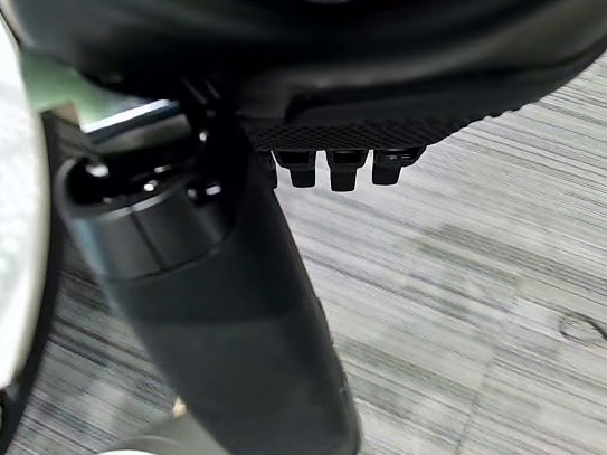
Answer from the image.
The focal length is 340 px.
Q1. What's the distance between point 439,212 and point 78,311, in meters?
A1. 0.726

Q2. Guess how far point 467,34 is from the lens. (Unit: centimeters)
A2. 4.8

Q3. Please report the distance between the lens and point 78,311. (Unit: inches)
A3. 26.8

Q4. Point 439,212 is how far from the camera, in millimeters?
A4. 614

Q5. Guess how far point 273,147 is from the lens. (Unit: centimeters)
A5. 7.8

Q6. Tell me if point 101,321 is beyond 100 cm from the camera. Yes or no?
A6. no

